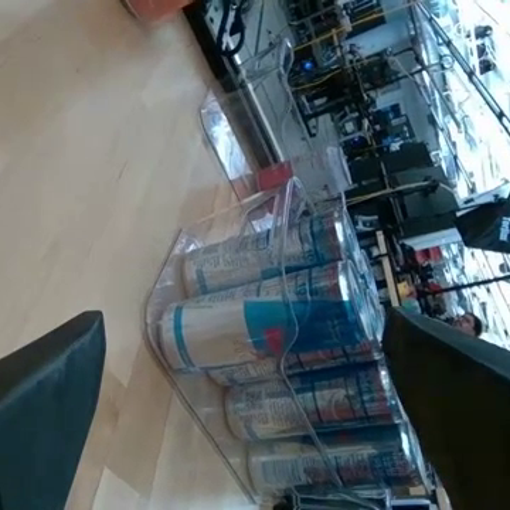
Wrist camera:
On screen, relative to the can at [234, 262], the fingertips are lower.
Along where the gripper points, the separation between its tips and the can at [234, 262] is 0.228 m.
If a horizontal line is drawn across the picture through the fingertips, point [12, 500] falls below it.
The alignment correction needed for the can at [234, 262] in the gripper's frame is 0.016 m to the right and 0.074 m down.
